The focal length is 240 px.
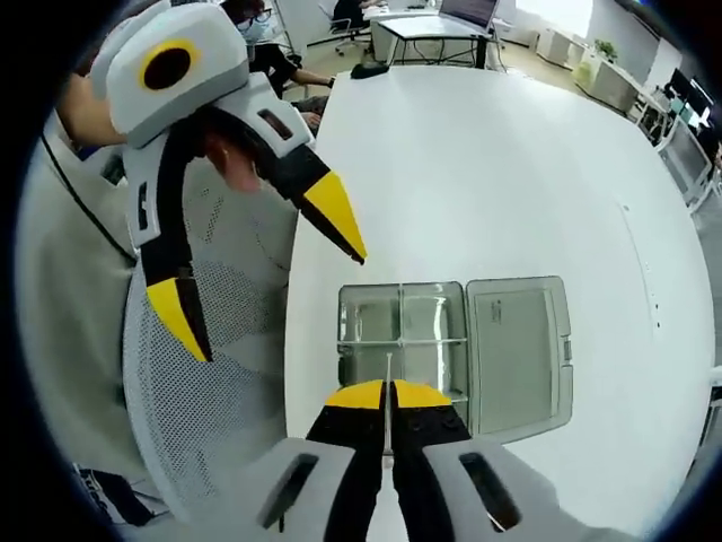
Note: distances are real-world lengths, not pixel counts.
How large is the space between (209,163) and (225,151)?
0.476ft

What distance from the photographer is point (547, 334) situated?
0.209 metres

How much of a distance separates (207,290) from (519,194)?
1.400ft

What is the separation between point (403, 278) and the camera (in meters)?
0.267

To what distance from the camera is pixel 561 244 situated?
255mm

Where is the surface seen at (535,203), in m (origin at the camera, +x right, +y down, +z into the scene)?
(0.225, -0.103, 0.280)

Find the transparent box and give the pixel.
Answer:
(451, 339)

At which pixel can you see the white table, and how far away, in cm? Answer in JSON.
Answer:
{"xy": [474, 169], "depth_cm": 30.9}

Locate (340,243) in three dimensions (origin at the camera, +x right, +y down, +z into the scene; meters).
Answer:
(-0.021, -0.017, 0.125)

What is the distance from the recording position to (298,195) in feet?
0.356

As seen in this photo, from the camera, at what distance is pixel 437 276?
0.263m

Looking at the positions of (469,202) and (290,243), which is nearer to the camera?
(469,202)

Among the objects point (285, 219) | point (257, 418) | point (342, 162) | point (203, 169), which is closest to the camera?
point (203, 169)

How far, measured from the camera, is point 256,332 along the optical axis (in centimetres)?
26.9

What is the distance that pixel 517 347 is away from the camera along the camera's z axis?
210 mm

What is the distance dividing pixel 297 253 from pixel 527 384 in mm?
316

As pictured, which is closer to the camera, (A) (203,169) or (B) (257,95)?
(B) (257,95)

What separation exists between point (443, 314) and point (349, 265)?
0.400 feet

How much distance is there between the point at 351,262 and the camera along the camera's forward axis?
281 millimetres
